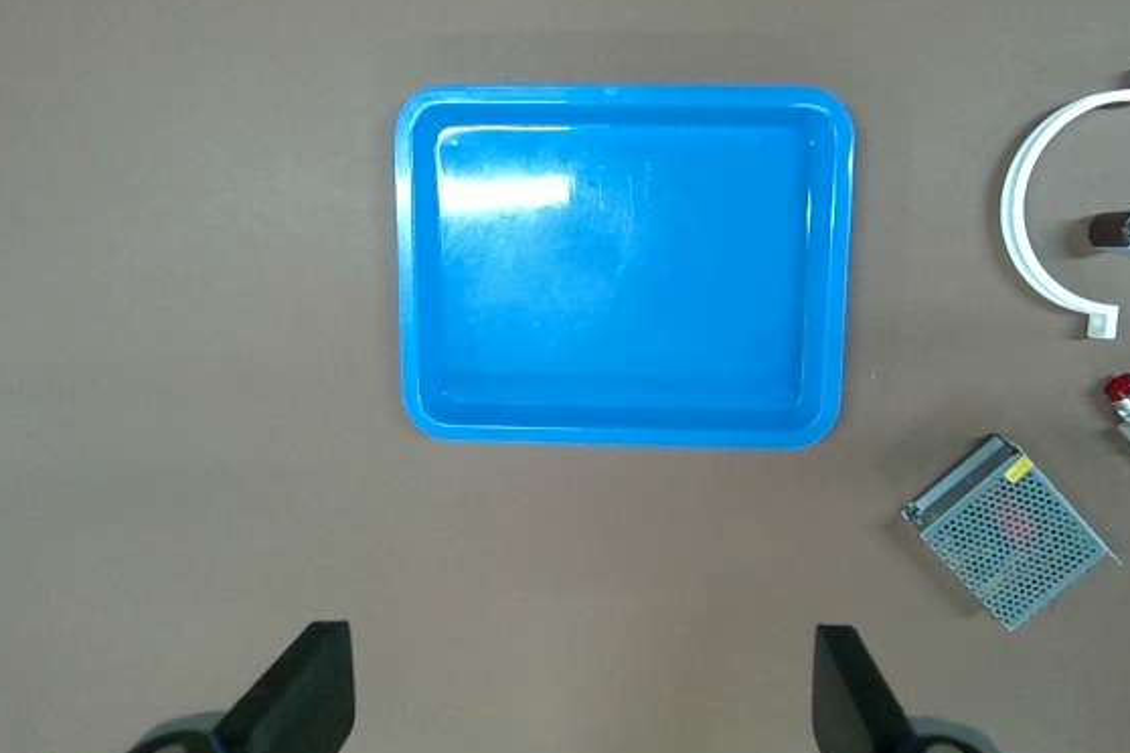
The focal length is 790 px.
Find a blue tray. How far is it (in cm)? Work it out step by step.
Location: (622, 252)
Endpoints: (399, 267), (847, 267)
Apparent size = 847 - 399 = 448 px
Actual size: about 33.6 cm
Depth = focal length * actual size / apparent size = 790 * 33.6 / 448 = 59.2 cm
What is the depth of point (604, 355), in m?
0.622
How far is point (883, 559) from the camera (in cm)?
64.1
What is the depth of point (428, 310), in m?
0.609
